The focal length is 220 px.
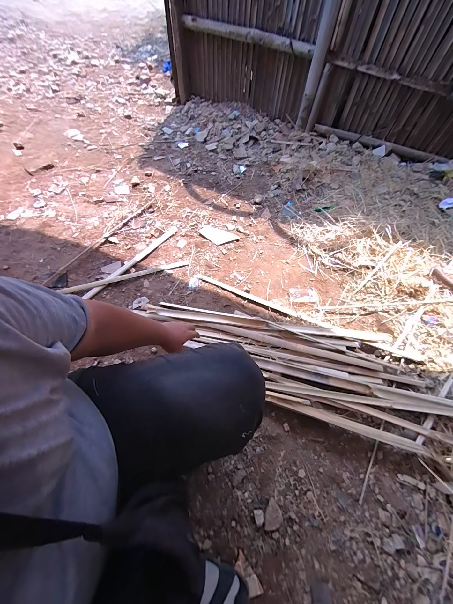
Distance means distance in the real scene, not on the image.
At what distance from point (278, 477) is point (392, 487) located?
322 millimetres

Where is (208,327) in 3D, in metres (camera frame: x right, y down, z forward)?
(-0.066, 0.094, 0.826)

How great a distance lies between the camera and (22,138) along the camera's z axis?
1519 millimetres

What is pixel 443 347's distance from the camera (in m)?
0.804

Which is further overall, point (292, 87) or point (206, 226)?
point (292, 87)

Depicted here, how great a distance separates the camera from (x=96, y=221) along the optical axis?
3.644 feet

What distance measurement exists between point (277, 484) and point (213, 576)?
0.785ft

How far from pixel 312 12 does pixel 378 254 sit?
4.578 feet

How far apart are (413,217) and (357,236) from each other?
1.250 ft

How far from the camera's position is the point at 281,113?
62.02 inches

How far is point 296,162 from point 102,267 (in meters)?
1.283

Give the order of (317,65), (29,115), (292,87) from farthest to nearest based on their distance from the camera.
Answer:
1. (29,115)
2. (292,87)
3. (317,65)

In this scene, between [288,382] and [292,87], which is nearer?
[288,382]

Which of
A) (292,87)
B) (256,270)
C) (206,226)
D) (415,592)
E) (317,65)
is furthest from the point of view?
(292,87)

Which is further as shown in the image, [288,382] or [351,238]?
[351,238]

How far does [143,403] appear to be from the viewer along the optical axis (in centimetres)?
34.7

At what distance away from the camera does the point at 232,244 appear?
1.085 metres

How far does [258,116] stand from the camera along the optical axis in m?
1.611

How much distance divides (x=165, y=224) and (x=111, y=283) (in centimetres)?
41.2

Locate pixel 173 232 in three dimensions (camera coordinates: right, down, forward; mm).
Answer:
(-259, -344, 1100)

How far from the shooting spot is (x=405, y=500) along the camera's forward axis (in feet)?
2.023

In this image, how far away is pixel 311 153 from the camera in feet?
4.773

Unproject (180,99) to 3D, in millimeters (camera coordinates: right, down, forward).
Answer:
(-375, -1661, 1833)
